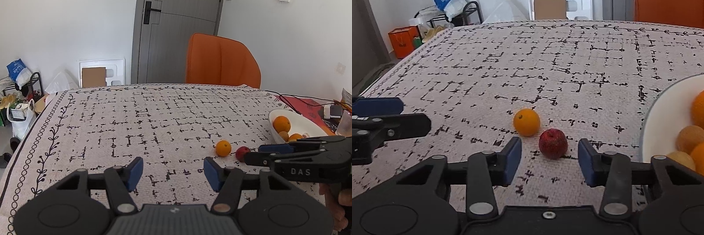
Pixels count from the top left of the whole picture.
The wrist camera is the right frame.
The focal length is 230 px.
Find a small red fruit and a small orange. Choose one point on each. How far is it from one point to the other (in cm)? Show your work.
Small red fruit: at (553, 143), depth: about 17.7 cm
Small orange: at (526, 122), depth: about 20.0 cm
Gap across the image: about 2.7 cm
Depth gap = 20.0 - 17.7 = 2.3 cm
Total distance = sqrt(gap across the image^2 + depth gap^2) = sqrt(2.7^2 + 2.3^2) = 3.5 cm
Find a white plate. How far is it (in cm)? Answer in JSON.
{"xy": [665, 100], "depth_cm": 17.2}
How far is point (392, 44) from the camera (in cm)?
217.4
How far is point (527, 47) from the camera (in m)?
0.352
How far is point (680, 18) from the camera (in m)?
0.548
